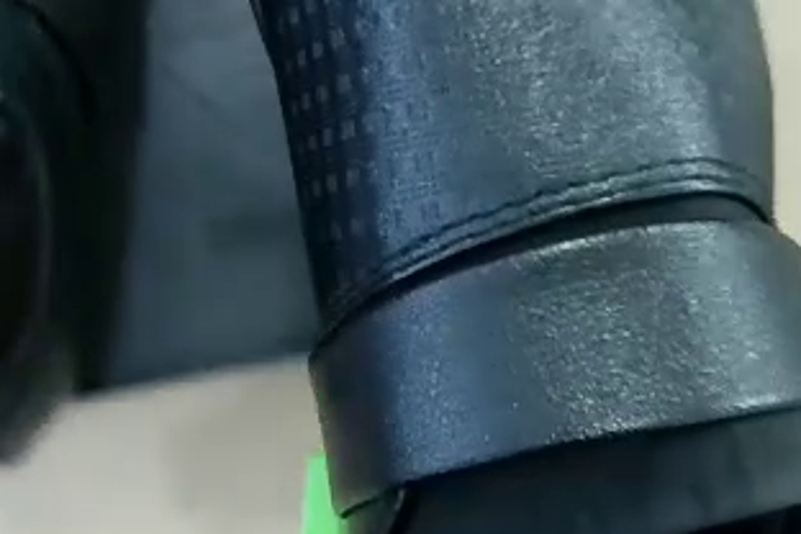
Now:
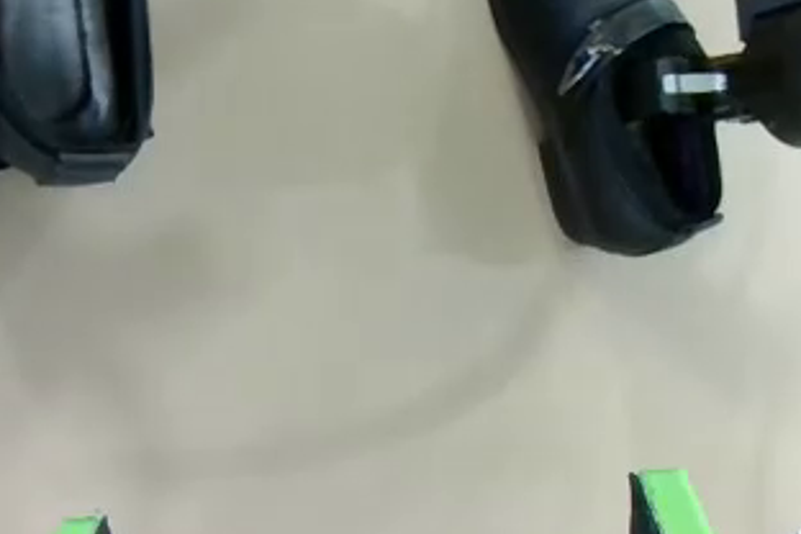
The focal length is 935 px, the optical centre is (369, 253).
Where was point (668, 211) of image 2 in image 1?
out of view
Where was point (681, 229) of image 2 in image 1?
out of view
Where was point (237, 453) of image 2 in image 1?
out of view
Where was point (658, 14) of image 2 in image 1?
out of view
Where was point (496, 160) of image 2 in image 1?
out of view
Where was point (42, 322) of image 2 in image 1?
out of view
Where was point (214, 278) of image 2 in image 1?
hidden
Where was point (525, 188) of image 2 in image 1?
out of view
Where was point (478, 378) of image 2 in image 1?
out of view
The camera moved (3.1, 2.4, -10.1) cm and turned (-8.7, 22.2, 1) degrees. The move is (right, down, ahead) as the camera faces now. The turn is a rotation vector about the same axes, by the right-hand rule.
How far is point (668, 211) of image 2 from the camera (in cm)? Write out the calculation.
Match in image 1: out of view, so can't triangulate
Depth ≈ 50.7 cm
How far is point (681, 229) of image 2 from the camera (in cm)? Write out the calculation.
Match in image 1: out of view, so can't triangulate
Depth ≈ 51.0 cm
